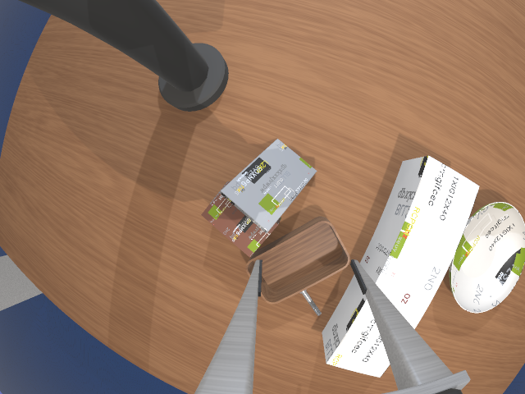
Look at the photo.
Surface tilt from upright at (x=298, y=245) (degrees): 90
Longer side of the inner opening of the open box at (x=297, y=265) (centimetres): 9.8
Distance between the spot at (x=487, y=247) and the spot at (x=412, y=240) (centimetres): 17.8
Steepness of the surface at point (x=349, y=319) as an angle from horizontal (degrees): 89
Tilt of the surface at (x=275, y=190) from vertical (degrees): 51
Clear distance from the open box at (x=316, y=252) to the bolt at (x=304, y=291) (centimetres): 0.8
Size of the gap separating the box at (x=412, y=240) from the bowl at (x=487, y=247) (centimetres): 2.1
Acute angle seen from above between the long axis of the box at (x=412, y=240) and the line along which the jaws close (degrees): 69
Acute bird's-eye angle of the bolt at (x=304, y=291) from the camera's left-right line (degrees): 56
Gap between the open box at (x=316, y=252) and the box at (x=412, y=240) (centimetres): 2.4
